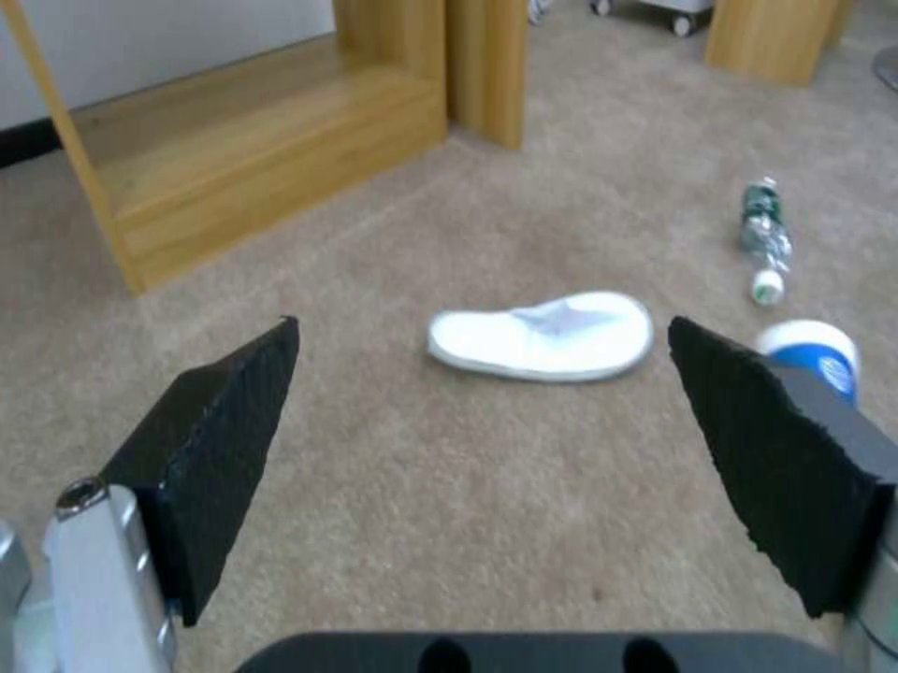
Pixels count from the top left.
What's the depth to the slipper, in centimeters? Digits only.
52.4
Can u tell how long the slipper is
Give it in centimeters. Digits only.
25.5
